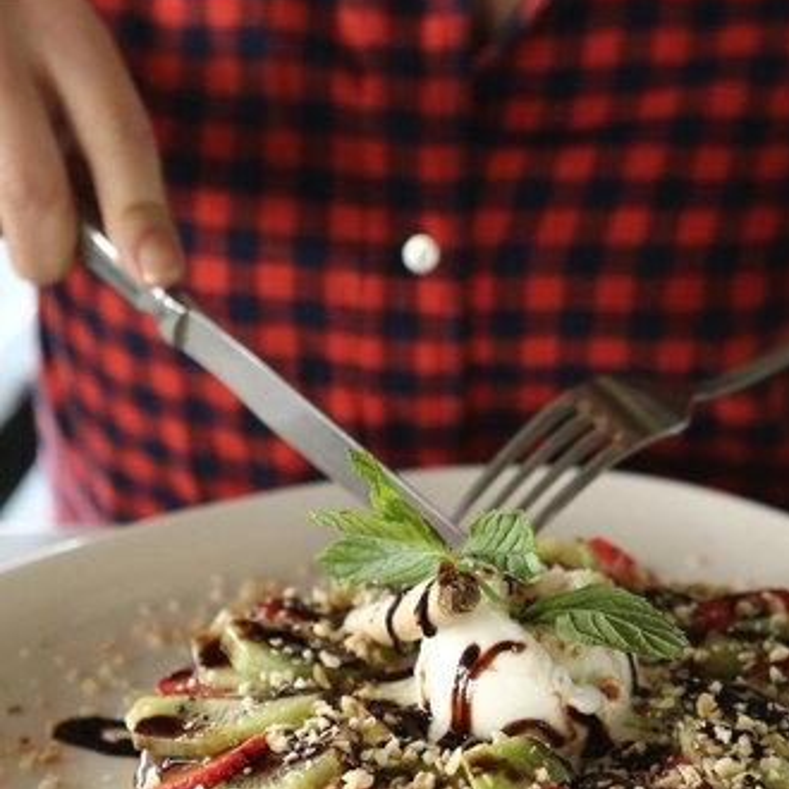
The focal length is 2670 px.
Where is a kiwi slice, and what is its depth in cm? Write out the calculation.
Position in the image: (209, 720)
Edges: (130, 730), (314, 711)
Size in the image = √((314 − 130)² + (730 − 711)²) = 185 px
Physical size ≈ 4.3 cm
Distance = focal length × physical size ÷ size in the image = 2670 × 4.3 ÷ 185 = 62.1 cm
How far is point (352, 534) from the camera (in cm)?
62.3
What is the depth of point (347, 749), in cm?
59.0
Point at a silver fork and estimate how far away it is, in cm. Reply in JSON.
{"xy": [608, 431], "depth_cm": 73.9}
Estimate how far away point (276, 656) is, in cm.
63.0
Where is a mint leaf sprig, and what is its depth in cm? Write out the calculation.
Position in the image: (484, 548)
Edges: (312, 515), (684, 639)
Size in the image = √((684 − 312)² + (639 − 515)²) = 392 px
Physical size ≈ 9.0 cm
Distance = focal length × physical size ÷ size in the image = 2670 × 9.0 ÷ 392 = 61.3 cm
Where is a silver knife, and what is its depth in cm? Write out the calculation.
Position in the image: (252, 383)
Edges: (80, 245), (457, 546)
Size in the image = √((457 − 80)² + (546 − 245)²) = 482 px
Physical size ≈ 12.4 cm
Distance = focal length × physical size ÷ size in the image = 2670 × 12.4 ÷ 482 = 68.7 cm
